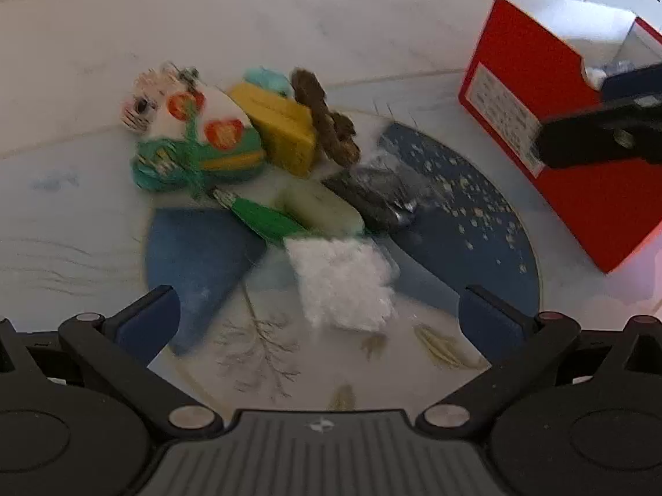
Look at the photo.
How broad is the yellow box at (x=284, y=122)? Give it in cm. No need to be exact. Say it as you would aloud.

four centimetres

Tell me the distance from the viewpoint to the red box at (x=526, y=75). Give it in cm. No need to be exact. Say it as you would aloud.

thirty centimetres

